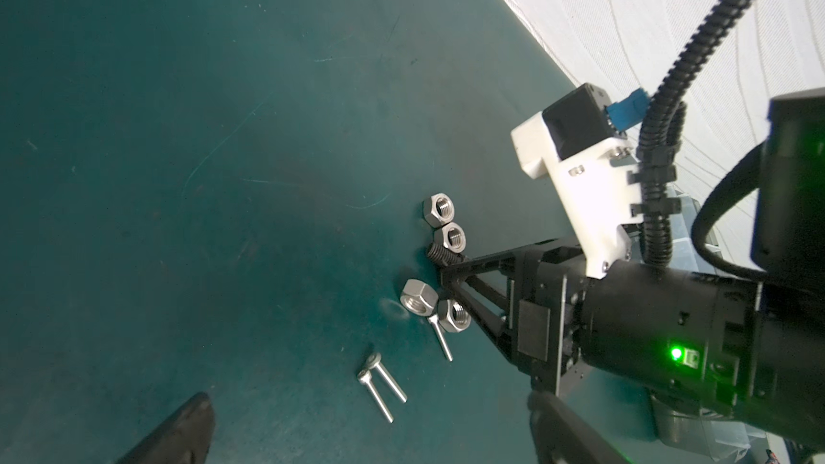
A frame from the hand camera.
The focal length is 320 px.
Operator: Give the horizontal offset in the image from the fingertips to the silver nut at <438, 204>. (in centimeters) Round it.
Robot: Right: 6 cm.
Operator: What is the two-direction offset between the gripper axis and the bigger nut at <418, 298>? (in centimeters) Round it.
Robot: Right: 3 cm; down: 4 cm.
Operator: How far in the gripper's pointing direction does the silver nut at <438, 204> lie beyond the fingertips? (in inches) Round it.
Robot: 7 in.
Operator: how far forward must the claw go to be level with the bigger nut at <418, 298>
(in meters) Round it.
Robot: 0.11 m.
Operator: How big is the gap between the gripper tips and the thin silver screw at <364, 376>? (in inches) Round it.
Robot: 4 in.
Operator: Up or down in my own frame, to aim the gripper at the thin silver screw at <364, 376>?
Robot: Down.
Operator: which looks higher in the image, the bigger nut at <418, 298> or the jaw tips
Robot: The bigger nut at <418, 298>.
